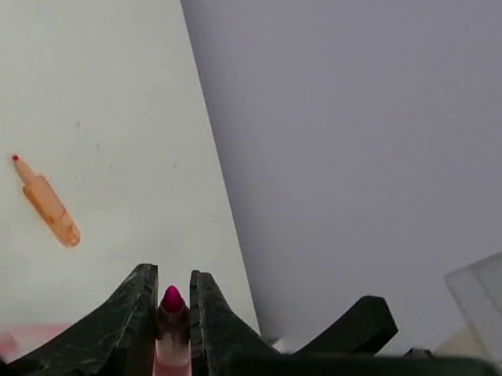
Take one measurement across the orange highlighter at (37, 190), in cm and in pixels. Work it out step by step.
Real span ≈ 11.2 cm
Endpoints: (15, 156), (74, 245)
Span in the image = √((74 - 15)² + (245 - 156)²) = 107 px
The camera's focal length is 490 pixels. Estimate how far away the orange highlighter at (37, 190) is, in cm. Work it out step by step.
Depth = focal length × real span / span in the image = 490 × 11.2 / 107 = 51.3 cm
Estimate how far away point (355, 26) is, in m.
0.690
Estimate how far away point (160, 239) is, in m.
0.658
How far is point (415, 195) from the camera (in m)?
0.692
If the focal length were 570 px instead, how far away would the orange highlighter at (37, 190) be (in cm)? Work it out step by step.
Depth = focal length × real span / span in the image = 570 × 11.2 / 107 = 59.7 cm
